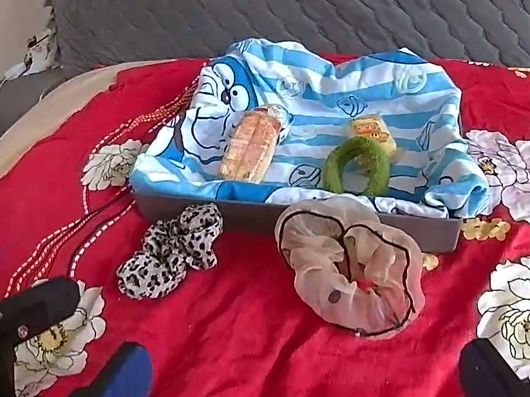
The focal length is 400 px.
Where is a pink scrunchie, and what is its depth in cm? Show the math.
Pixel: (351, 276)
Edge pixels: (278, 219), (419, 312)
Span in pixels = √((419 - 278)² + (312 - 219)²) = 169 px
True span ≈ 11.3 cm
Depth = focal length · true span / span in pixels = 400 · 11.3 / 169 = 26.7 cm
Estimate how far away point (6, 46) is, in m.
1.009
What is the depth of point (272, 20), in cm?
65.2
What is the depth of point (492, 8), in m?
0.558
